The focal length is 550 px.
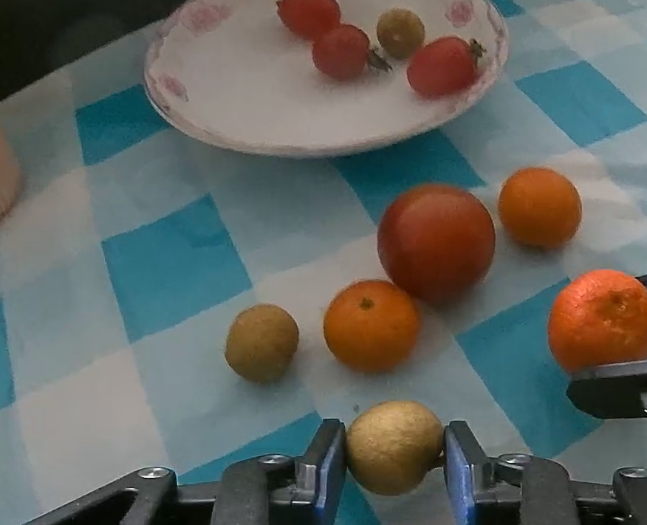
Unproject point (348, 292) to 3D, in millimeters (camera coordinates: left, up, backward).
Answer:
(-8, -10, -178)

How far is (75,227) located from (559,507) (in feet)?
0.74

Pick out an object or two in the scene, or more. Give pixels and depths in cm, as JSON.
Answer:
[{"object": "flowered plate", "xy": [252, 105], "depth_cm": 25.7}, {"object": "big red tomato", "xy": [437, 241], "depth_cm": 17.2}, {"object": "small brown fruit", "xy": [393, 459], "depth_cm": 13.0}]

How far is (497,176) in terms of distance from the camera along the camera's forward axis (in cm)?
22.8

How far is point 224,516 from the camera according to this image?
0.272ft

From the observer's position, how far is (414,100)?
0.817ft

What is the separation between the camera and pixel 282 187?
0.23 metres

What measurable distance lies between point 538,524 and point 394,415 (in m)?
0.06

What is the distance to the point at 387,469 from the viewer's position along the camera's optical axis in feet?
0.43

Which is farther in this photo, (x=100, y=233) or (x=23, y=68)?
(x=23, y=68)

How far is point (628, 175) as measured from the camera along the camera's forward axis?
0.727ft

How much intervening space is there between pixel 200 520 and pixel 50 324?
5.75 inches

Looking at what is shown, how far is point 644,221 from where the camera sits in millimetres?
207

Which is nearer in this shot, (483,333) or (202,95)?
(483,333)

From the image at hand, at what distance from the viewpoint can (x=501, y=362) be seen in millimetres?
181

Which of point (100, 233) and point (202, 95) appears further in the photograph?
point (202, 95)

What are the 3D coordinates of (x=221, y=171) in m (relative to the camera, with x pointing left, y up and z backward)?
(0.046, 0.041, -0.244)

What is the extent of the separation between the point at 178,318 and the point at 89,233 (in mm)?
67
